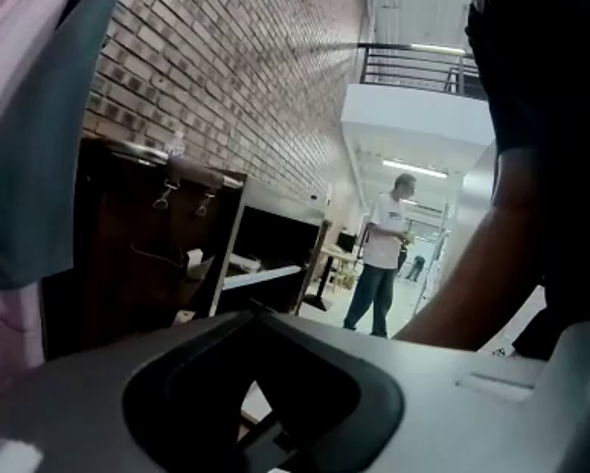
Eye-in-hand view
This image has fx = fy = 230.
> The surface at (x=432, y=191) is how far from the surface at (x=166, y=23)?
A. 19 feet B. 35 feet
A
> I'd like the distance from the camera to the surface at (x=166, y=23). Roughly is fine.
2 feet.
> Could you estimate how far the surface at (x=320, y=107) is from the camera?
A. 10 feet B. 7 feet
B
> Estimate the true distance between the surface at (x=144, y=90) and the surface at (x=202, y=128). Roughly is fine.
1 foot.
> Could you work out the distance between the surface at (x=320, y=107) and the surface at (x=276, y=159)?
A. 5 feet B. 3 feet C. 2 feet
B
